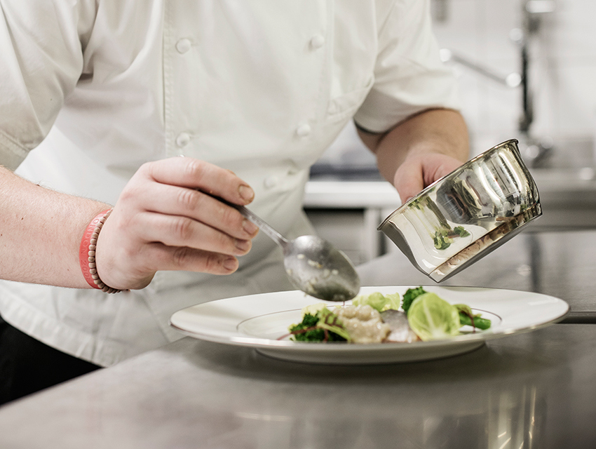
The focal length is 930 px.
How long is the food on plate? Round it. Spell it out. Six inches
Between the red beaded bracelet at pixel 91,252 and the green vegetable at pixel 319,327, what's the distance? Round it. Spell it out. Eight inches
What's the distance to the red beaded bracelet from the camera position? Round it. Spell it out. Twenty-nine inches
What is the true 3D distance from the silver saucepan at pixel 465,213 to the food on plate at pixel 385,320? Round it. Spell it out. Five inches
